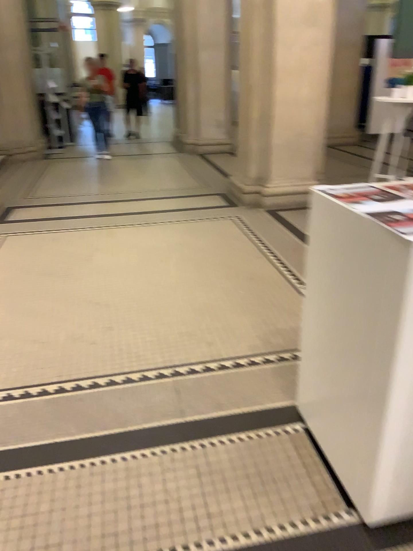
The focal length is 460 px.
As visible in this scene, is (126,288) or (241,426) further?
(126,288)

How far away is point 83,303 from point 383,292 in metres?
2.20

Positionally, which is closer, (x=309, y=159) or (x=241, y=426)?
(x=241, y=426)

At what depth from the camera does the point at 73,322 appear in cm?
281

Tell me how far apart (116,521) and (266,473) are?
22.3 inches

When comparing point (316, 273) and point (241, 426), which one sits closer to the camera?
point (316, 273)

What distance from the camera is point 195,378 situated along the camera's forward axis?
2258 millimetres

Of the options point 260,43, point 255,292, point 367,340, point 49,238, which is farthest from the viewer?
point 260,43

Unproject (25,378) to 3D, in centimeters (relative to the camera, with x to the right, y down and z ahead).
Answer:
(-89, 54, 227)

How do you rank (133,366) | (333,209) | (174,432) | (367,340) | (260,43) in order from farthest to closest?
(260,43), (133,366), (174,432), (333,209), (367,340)

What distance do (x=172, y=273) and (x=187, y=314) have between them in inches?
26.1

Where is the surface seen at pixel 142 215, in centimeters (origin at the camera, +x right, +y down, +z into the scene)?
(-69, -59, 494)

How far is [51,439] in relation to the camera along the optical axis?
1.90m

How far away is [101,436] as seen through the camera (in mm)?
1906

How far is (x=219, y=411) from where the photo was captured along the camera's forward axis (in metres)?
2.04

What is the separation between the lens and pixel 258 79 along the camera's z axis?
4973 mm

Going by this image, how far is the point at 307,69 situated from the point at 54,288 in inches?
130

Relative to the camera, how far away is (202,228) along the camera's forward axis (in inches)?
177

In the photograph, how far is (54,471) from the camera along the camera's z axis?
5.71 feet

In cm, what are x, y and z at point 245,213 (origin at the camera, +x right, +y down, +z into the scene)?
(43, -61, 494)

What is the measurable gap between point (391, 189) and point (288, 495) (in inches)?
45.4

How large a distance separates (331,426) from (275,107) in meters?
3.86

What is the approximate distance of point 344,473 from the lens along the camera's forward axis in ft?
5.51
